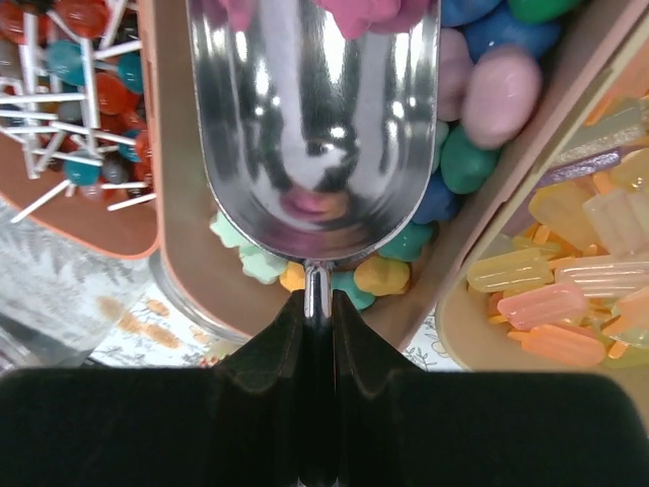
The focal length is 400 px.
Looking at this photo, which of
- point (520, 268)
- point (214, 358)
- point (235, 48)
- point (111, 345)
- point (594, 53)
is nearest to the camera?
point (594, 53)

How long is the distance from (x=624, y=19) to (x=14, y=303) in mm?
483

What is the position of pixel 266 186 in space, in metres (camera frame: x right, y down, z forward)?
(-0.017, -0.018, 0.114)

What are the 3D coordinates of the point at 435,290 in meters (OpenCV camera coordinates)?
(0.035, 0.014, 0.126)

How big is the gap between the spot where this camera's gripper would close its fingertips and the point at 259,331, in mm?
38

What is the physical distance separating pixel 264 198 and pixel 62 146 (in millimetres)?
115

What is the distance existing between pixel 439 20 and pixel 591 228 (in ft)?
0.259

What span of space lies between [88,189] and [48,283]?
191 mm

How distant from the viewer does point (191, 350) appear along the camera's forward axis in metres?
0.315

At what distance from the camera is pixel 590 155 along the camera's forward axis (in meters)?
0.110

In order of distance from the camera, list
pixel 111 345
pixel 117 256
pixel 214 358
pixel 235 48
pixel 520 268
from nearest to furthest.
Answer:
1. pixel 235 48
2. pixel 520 268
3. pixel 117 256
4. pixel 214 358
5. pixel 111 345

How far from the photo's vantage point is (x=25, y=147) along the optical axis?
166 millimetres

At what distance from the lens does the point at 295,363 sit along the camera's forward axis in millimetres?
80

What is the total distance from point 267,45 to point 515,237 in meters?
0.100

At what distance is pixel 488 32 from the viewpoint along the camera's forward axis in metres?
0.096

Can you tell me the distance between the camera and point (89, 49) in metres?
0.134

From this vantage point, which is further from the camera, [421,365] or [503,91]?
[421,365]

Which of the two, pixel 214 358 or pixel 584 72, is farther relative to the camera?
pixel 214 358

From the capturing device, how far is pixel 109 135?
15.6 centimetres

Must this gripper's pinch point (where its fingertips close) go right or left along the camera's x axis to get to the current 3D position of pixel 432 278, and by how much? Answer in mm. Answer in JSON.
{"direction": "right", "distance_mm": 38}

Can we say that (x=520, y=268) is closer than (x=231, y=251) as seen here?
Yes

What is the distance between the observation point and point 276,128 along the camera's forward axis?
10.7 cm

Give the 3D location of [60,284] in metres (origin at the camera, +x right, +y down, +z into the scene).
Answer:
(-0.215, 0.030, 0.321)

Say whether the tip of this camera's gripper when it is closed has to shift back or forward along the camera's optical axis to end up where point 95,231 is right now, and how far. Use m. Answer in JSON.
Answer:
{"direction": "forward", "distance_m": 0.034}

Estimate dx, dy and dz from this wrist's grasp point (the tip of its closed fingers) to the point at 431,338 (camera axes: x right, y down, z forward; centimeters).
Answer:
(5.7, 2.8, 5.9)

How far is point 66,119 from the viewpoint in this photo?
154 millimetres

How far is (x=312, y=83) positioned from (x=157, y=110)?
0.049m
